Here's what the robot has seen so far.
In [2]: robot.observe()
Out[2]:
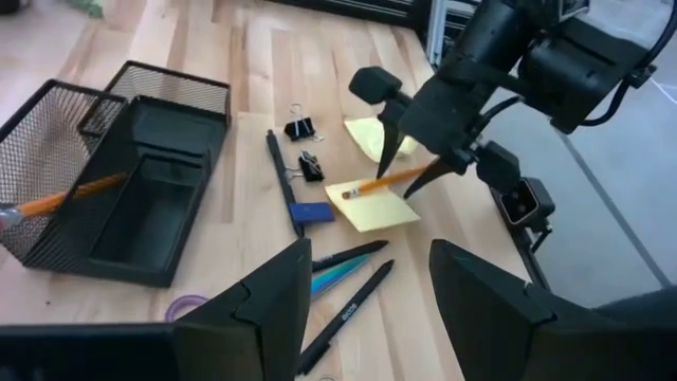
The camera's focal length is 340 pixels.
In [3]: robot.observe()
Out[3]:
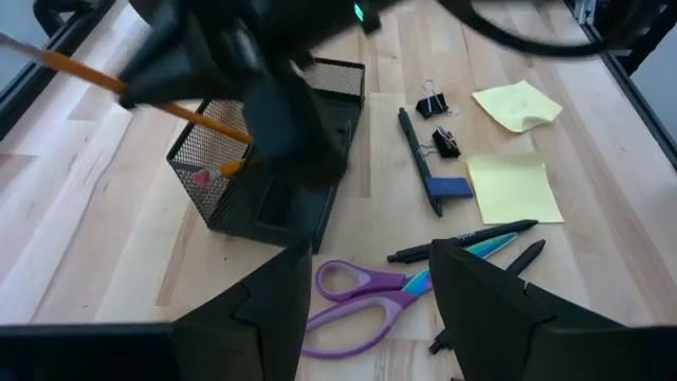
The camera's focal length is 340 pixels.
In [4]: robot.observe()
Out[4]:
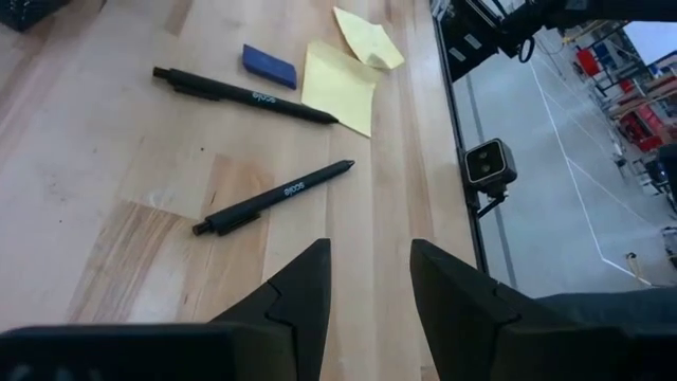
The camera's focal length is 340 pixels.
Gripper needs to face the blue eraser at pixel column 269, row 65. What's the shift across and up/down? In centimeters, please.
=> 6.8 left, 5.9 up
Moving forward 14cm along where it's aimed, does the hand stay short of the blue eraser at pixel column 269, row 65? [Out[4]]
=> Yes.
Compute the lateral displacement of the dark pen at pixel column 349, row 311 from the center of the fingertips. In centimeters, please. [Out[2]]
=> 0.4 left
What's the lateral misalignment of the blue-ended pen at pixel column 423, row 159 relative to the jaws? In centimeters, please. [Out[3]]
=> 7.4 right
